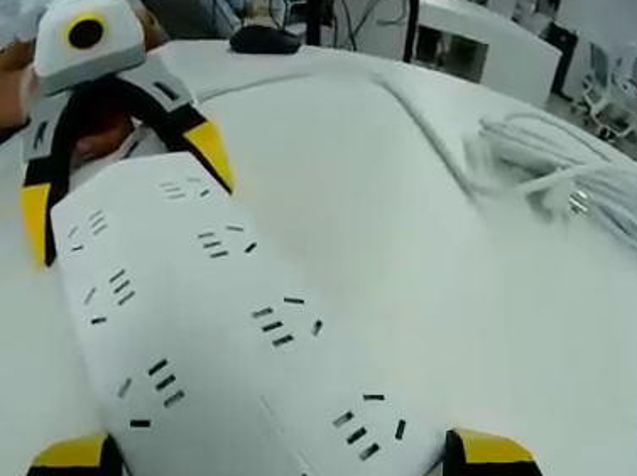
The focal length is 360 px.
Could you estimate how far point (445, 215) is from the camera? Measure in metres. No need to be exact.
That's 0.22 m.
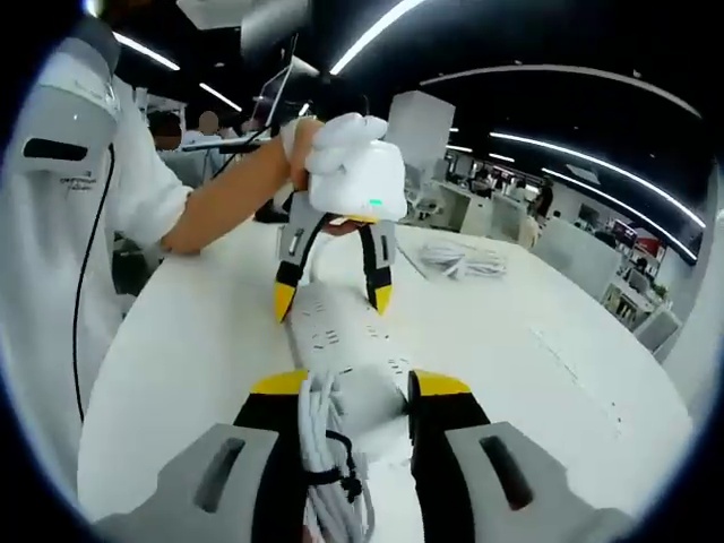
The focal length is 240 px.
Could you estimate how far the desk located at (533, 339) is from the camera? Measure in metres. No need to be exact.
That's 0.29 m.
